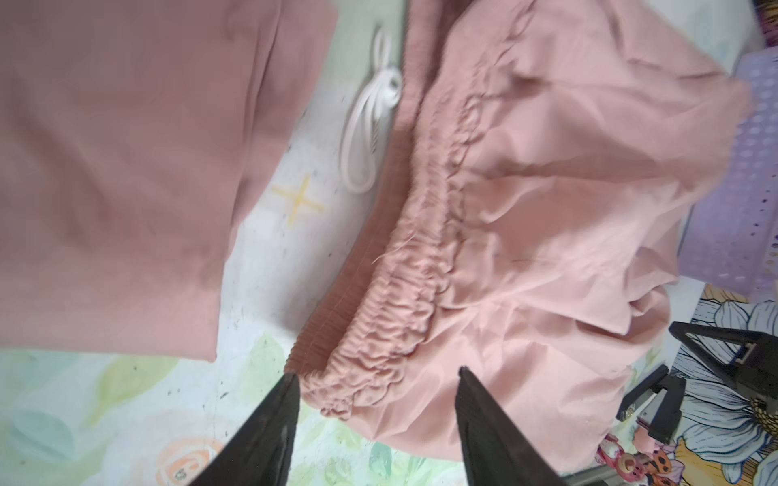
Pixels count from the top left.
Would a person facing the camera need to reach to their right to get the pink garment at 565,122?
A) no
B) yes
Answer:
A) no
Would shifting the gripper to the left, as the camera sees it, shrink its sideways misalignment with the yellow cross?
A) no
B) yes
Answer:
B) yes
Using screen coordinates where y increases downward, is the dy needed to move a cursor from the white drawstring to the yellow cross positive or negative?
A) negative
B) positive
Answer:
B) positive
